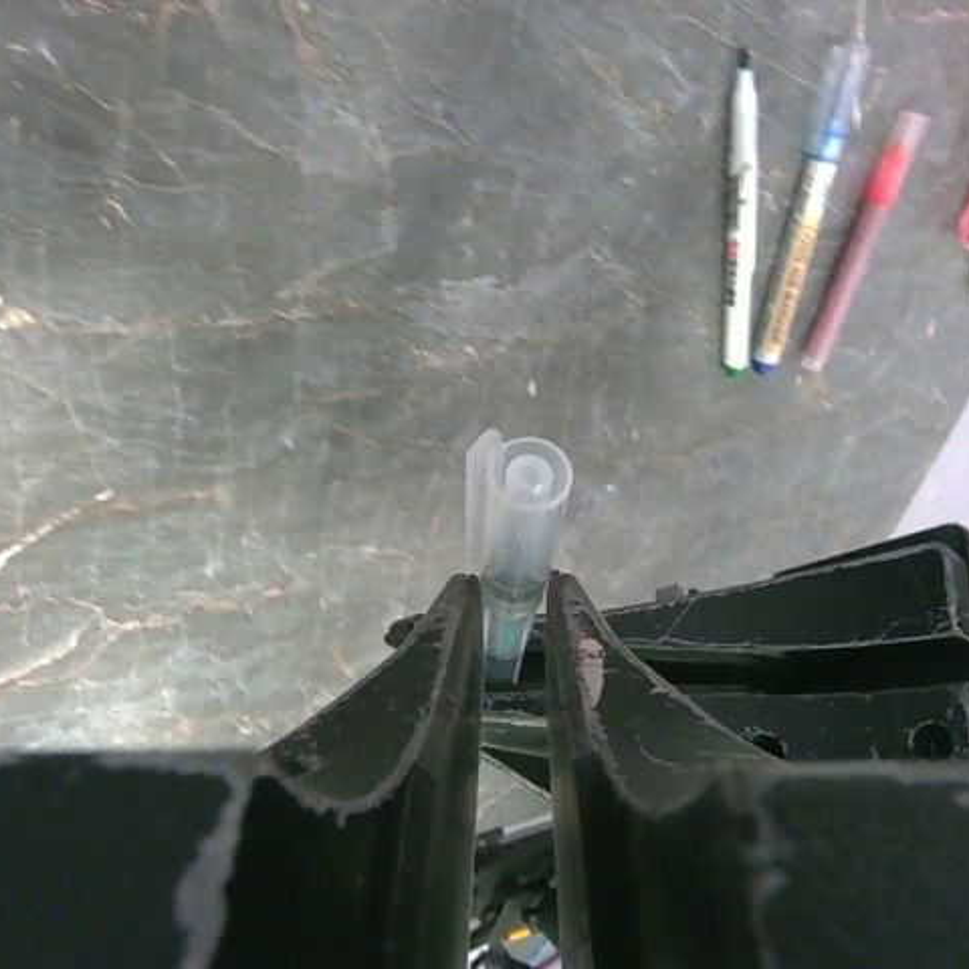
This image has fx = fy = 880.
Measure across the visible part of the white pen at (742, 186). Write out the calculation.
Actual size ≈ 12.9 cm
Edges: (736, 376), (747, 51)
Size in the image = sqrt((747 - 736)^2 + (376 - 51)^2) = 325 px
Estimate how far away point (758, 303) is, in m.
0.37
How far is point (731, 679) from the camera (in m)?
0.19
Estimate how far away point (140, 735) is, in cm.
25.7
